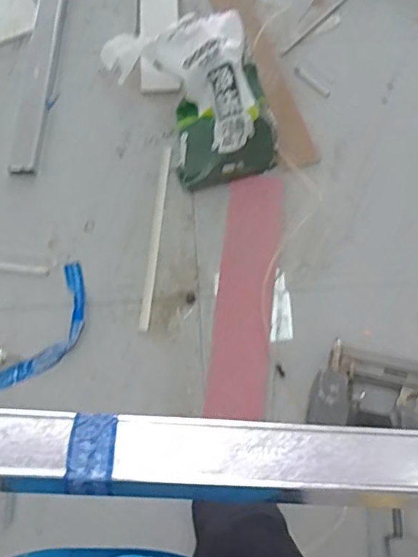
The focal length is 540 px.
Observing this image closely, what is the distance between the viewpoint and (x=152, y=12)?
1.535 m

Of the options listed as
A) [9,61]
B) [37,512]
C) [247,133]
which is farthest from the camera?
[9,61]

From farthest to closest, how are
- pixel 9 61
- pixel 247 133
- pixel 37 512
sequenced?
pixel 9 61, pixel 247 133, pixel 37 512

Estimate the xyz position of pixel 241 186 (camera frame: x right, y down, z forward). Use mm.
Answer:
(86, -239, 1410)

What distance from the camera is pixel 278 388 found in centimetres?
129.6

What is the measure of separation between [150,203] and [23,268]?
0.364m

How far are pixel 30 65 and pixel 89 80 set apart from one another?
0.173 metres

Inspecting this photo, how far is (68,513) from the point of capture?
3.798ft

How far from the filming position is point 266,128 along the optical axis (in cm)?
135.3

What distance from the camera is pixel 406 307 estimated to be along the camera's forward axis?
132.3 cm

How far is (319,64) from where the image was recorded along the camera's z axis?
58.06 inches

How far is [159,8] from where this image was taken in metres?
1.533

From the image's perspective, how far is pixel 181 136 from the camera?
1440mm

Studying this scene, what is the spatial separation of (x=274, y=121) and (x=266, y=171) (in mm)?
130

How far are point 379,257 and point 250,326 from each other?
0.372m

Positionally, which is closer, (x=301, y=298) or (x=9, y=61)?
(x=301, y=298)

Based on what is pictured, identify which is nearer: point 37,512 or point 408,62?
point 37,512

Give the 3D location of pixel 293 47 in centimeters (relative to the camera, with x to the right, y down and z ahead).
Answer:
(23.1, -63.3, 148.9)

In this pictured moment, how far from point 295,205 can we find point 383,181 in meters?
0.240

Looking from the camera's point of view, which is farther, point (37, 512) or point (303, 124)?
point (303, 124)

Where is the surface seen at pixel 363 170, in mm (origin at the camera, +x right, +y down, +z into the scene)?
(400, -280, 1393)

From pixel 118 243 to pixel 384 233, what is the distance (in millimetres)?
681

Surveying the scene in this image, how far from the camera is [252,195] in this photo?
1.400m
